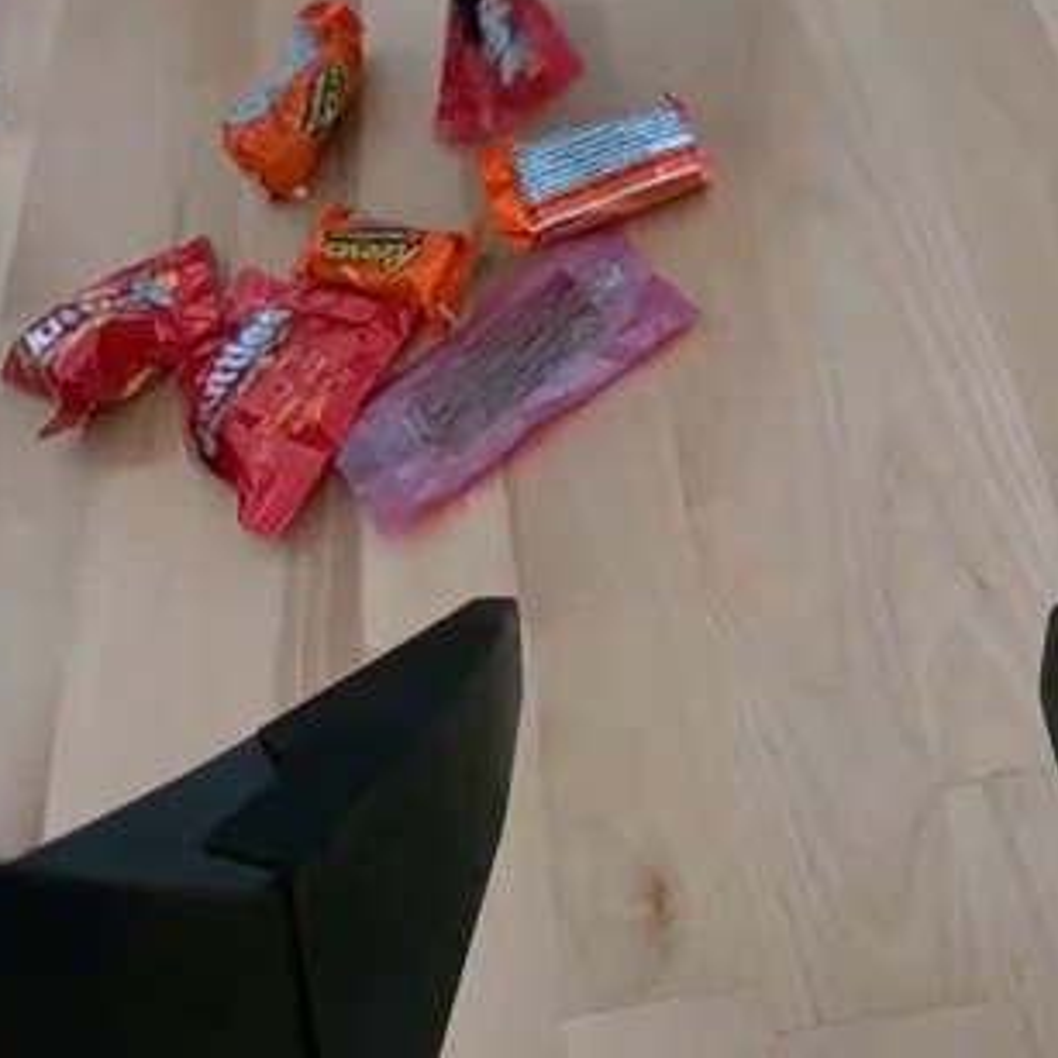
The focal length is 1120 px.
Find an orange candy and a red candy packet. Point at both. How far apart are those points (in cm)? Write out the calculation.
Orange candy: at (398, 263), depth ≈ 34.3 cm
Red candy packet: at (122, 332), depth ≈ 35.0 cm
Gap in the image plane ≈ 9.2 cm
Depth gap = 35.0 - 34.3 = 0.7 cm
Total distance = √(gap in the image plane² + depth gap²) = √(9.2² + 0.7²) = 9.2 cm
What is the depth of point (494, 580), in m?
0.304
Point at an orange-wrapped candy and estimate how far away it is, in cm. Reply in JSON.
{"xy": [284, 122], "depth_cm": 38.2}
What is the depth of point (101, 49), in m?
0.458
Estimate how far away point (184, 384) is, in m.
0.350
